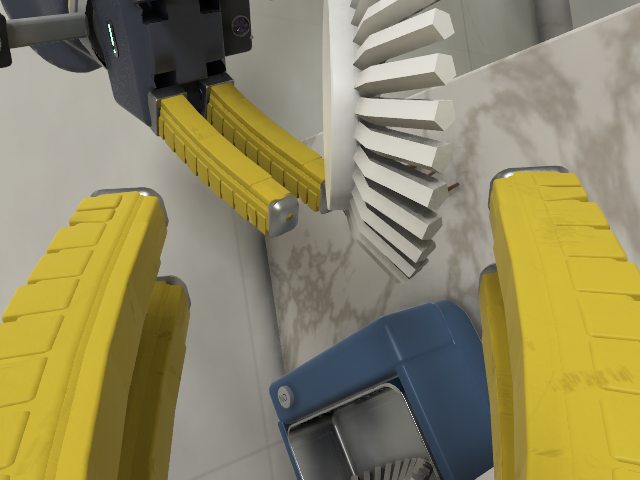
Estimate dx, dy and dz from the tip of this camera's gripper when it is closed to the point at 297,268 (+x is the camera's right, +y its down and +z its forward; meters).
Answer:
(-0.031, 0.033, 0.518)

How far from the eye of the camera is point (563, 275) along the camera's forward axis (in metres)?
0.095

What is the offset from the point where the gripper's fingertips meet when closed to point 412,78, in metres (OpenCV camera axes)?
(0.023, -0.047, -0.007)

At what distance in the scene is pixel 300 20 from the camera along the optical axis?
2.622ft

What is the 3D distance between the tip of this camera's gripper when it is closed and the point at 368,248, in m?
0.045

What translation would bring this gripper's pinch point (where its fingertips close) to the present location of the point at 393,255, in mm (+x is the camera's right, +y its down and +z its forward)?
(23, 2, 27)

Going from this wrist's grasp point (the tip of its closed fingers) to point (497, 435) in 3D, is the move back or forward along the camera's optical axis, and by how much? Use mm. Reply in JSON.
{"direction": "back", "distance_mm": 39}

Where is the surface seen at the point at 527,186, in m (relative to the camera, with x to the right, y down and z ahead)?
(0.050, -0.013, 0.124)

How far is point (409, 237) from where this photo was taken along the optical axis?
0.531ft

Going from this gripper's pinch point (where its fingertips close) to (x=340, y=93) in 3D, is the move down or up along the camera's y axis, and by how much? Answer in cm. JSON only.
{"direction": "up", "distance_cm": 5.0}

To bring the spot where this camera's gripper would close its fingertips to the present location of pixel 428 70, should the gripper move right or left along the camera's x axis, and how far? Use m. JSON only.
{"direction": "right", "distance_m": 0.026}

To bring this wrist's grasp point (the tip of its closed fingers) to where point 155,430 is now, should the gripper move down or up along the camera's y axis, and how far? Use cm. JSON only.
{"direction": "down", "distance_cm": 3.7}

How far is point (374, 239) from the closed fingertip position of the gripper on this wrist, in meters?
0.035

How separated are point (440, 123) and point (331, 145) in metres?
0.042

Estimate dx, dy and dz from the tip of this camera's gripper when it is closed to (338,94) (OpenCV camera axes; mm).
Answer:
(4, -49, 16)

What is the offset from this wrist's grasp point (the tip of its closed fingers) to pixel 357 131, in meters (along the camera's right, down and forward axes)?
(0.010, -0.038, 0.017)

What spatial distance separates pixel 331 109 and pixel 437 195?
0.045m

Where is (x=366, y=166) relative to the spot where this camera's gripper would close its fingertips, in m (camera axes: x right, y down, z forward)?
(0.012, -0.026, 0.013)

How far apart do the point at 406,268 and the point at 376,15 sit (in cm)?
7.9

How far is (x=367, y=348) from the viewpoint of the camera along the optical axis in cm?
42.2
